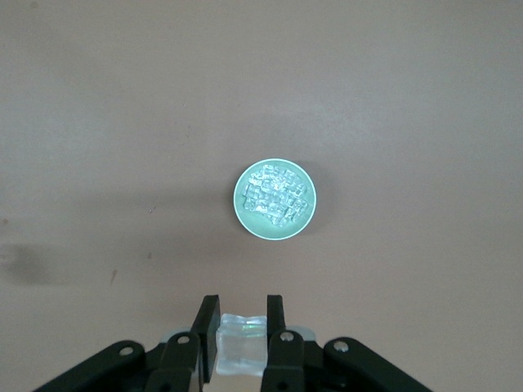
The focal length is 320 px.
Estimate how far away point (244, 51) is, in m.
0.533
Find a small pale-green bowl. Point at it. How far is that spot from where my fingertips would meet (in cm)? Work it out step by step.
Where the fingertips would meet: at (242, 312), depth ~ 16.4 cm
Small pale-green bowl: at (255, 222), depth ~ 54.7 cm
Ahead = object depth - fingertip depth = 54.7 - 16.4 = 38.3 cm
Right of the fingertips ~ -0.3 cm
Down from the fingertips ~ -1.6 cm
Straight-line distance = sqrt(ahead**2 + right**2 + down**2) = sqrt(38.3**2 + (-0.3)**2 + (-1.6)**2) = 38.3 cm
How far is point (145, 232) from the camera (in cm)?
58.6
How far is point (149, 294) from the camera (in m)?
0.604
